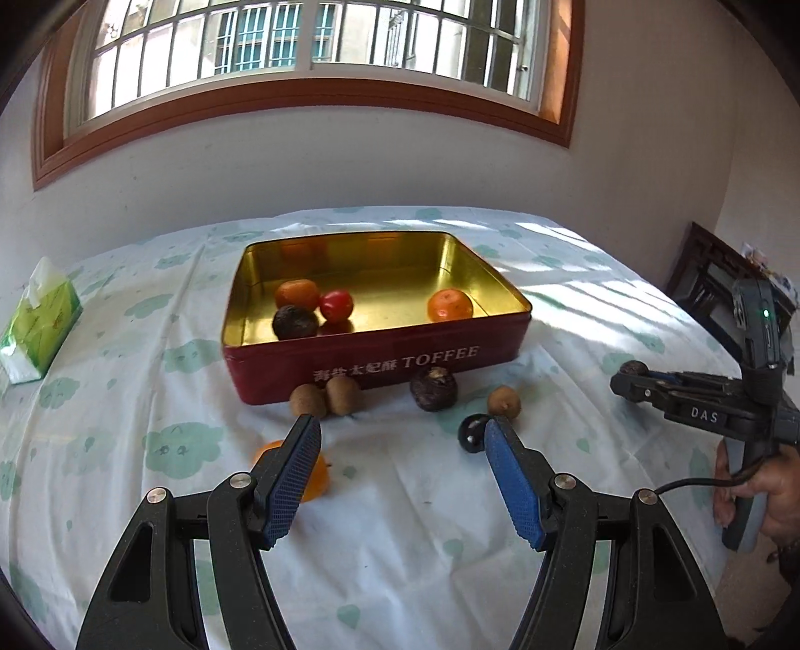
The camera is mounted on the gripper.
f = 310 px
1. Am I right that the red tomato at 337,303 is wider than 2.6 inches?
no
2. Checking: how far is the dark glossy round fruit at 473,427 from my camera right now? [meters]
Its depth is about 0.18 meters.
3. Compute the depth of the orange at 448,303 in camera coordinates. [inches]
Its depth is about 10 inches.
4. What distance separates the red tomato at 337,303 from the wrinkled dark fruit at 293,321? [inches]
My estimate is 2 inches.
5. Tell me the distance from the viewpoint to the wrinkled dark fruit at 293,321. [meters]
Roughly 0.23 meters from the viewpoint.
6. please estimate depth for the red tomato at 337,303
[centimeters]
26 centimeters.
